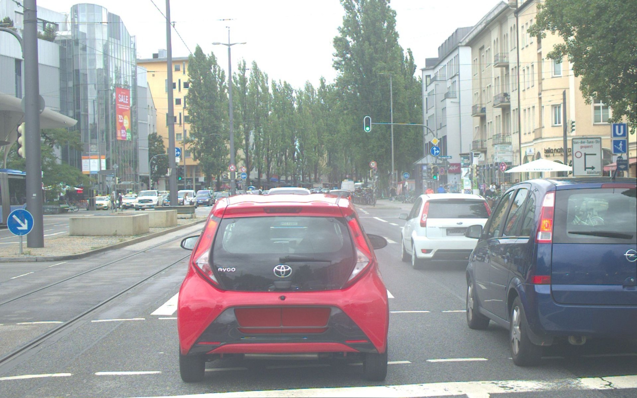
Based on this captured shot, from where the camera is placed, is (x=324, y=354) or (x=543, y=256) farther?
(x=543, y=256)

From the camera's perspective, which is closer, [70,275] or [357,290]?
[357,290]

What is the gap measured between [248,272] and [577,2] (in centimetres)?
3138

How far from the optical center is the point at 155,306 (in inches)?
575

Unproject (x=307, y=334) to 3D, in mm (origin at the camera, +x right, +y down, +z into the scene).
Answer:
(-62, 992, 8144)

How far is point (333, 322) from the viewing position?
8.22 m

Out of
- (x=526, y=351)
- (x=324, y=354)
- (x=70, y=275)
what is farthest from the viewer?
(x=70, y=275)

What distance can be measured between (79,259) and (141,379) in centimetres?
1631

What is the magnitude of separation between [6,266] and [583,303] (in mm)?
16427

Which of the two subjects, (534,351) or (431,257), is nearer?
(534,351)

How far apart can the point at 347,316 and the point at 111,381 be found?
6.75ft

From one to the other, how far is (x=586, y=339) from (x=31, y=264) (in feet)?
53.9

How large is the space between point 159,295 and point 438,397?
8.55 meters

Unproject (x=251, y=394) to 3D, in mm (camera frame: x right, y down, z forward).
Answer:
(-472, 1440, 8274)

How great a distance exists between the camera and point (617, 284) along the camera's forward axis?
28.7 ft

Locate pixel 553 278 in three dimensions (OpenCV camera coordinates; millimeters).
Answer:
(1839, 642, 8814)

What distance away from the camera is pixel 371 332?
8.10 meters

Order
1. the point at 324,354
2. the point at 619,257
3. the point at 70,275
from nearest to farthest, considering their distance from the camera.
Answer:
the point at 324,354 → the point at 619,257 → the point at 70,275

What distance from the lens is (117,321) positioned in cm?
1292

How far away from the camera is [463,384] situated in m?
8.86

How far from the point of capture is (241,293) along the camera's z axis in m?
8.18

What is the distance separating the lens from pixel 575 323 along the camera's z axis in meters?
8.79

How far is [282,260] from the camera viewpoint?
26.7 feet
